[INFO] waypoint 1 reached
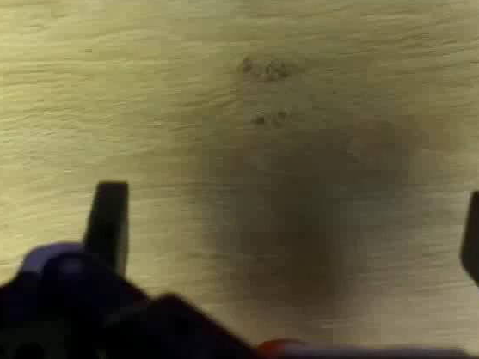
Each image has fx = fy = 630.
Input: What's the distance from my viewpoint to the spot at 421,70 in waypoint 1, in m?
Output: About 0.32 metres.
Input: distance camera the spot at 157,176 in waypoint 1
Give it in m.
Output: About 0.36 metres.
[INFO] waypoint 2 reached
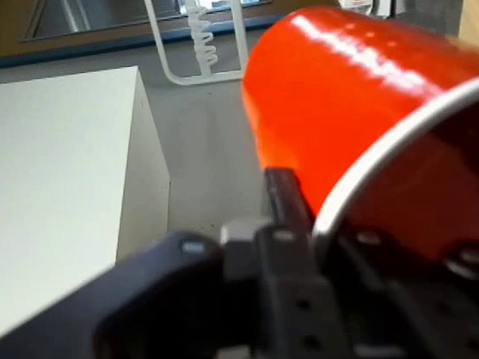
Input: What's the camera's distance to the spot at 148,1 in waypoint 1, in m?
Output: About 0.32 metres.
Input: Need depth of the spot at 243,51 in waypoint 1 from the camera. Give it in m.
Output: About 0.32 metres.
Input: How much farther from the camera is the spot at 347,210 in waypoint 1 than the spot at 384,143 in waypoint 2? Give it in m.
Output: 0.22 metres.
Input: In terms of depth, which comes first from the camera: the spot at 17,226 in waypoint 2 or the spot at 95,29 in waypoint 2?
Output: The spot at 17,226 in waypoint 2.
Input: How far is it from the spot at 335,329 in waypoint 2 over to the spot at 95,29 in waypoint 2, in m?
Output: About 2.84 metres.
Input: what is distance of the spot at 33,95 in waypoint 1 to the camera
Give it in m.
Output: About 0.34 metres.
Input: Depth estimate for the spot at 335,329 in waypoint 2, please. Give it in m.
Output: About 0.10 metres.
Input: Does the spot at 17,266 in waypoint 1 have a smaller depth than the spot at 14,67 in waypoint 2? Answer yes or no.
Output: Yes.
